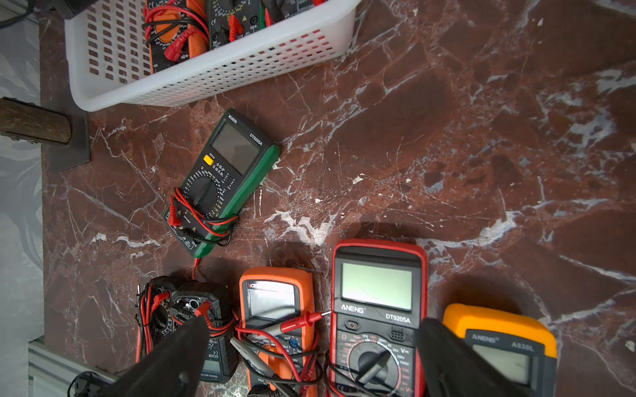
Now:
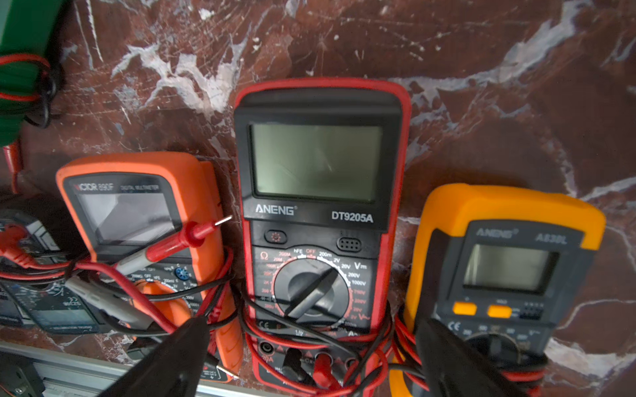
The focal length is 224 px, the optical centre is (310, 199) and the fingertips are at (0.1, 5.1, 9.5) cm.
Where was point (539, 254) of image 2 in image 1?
[519, 356]
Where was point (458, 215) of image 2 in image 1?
[458, 324]
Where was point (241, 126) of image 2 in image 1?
[338, 263]
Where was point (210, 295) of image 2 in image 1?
[308, 360]
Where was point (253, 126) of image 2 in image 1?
[343, 263]
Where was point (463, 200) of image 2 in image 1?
[460, 315]
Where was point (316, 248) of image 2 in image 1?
[376, 336]
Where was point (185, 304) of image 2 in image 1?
[289, 364]
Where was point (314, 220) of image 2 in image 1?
[375, 318]
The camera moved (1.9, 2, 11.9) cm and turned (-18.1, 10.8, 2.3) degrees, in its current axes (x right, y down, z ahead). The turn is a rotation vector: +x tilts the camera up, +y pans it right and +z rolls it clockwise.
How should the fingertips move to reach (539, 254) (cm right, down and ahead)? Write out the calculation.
Same point in image 1: (519, 356)
Lens distortion: small
Without the rotation = (519, 356) rotated by (18.1, -10.8, -2.3) degrees = (434, 249)
Shift in x = 434 - 539 = -105 px
Pixels from centre = 434 - 310 = 124 px
Depth = (focal length × move right - pixels from centre × move ahead) / shift = (224 × 1.9 - 124 × 11.9) / (-105) = (425.6 - 1475.6) / (-105) = -1050 / (-105) = 10.0 cm
Right of the camera ≈ 10.3 cm
Down from the camera ≈ 2.3 cm
From the fingertips = (right, down, depth) - fingertips = (10.3, 2.3, 10.0) - (0.1, 5.1, 9.5) = (10.2, -2.8, 0.5) cm
Between the fingers? no
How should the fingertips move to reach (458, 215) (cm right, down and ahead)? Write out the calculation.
Same point in image 1: (458, 324)
Lens distortion: small
Without the rotation = (458, 324) rotated by (18.1, -10.8, -2.3) degrees = (395, 232)
Shift in x = 395 - 458 = -63 px
Pixels from centre = 395 - 310 = 85 px
Depth = (focal length × move right - pixels from centre × move ahead) / shift = (224 × 1.9 - 85 × 11.9) / (-63) = (425.6 - 1011.5) / (-63) = -585.9 / (-63) = 9.3 cm
Right of the camera = (x - centre x) × depth / focal length = (458 - 310) × 9.3 / 224 = 6.1 cm
Down from the camera = (y - centre y) × depth / focal length = (215 - 199) × 9.3 / 224 = 0.7 cm
From the fingertips = (right, down, depth) - fingertips = (6.1, 0.7, 9.3) - (0.1, 5.1, 9.5) = (6.0, -4.4, -0.2) cm
Between the fingers? no
